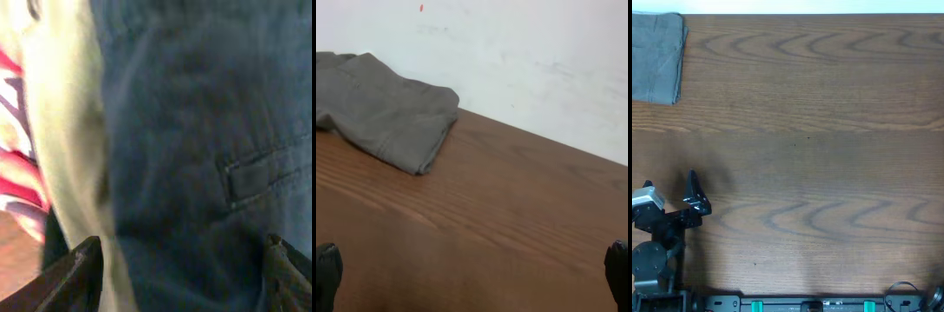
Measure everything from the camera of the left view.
1. Find the left/right offset of the navy shorts at (279, 130) relative to the tips of the gripper. (Unit: cm) A rough figure will do.
right: 4 centimetres
2. In the approach direction, what's the distance between the fingertips and the navy shorts at (279, 130)? (Unit: cm) A rough figure will do.
3 centimetres
3. In the wrist-mounted camera's picture, how far above or below the tool's aim does the navy shorts at (279, 130) appear? (Unit: cm) A rough figure will do.
up: 3 centimetres
